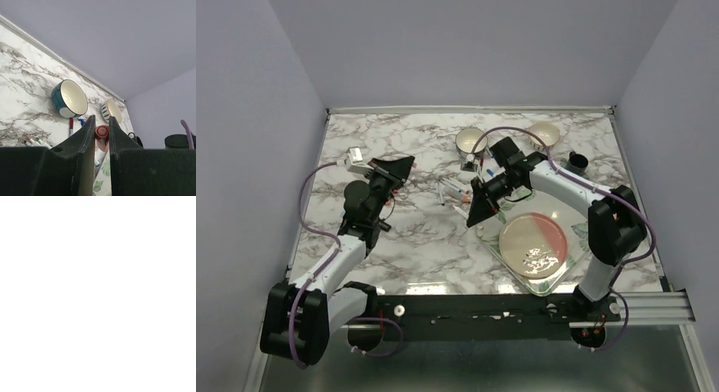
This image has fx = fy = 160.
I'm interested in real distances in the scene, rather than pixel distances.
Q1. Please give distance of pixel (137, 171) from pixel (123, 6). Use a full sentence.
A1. The direct distance between pixel (137, 171) and pixel (123, 6) works out to 55.5cm.

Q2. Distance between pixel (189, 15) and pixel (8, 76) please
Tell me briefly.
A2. Pixel (8, 76) lies at a distance from pixel (189, 15) of about 61.8cm.

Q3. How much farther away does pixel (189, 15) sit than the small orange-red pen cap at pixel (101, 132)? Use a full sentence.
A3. From the camera, pixel (189, 15) is more distant than the small orange-red pen cap at pixel (101, 132) by 42.4cm.

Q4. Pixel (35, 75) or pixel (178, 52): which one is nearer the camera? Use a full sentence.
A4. Weighing pixel (35, 75) against pixel (178, 52) for camera distance, the nearer is pixel (35, 75).

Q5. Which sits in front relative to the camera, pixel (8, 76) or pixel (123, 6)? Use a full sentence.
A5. For pixel (8, 76) versus pixel (123, 6), closer to the camera is pixel (8, 76).

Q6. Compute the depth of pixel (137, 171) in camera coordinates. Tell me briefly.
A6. Pixel (137, 171) lies at roughly 3.0cm from the camera.

